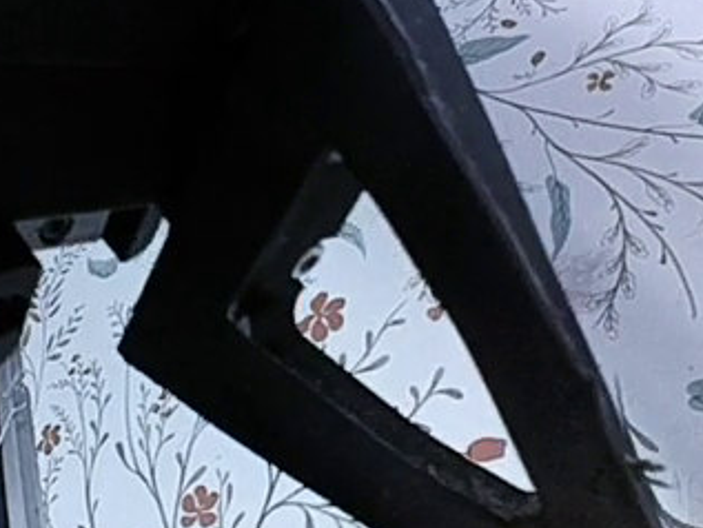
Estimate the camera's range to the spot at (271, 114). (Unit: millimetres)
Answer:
93 millimetres
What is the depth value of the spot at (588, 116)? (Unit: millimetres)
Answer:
257 millimetres
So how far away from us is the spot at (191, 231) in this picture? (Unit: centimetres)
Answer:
10.3 centimetres
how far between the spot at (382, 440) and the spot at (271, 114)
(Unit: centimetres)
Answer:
4.2 centimetres
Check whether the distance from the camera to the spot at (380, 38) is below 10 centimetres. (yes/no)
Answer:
yes
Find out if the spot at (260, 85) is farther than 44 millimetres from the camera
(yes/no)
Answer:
yes
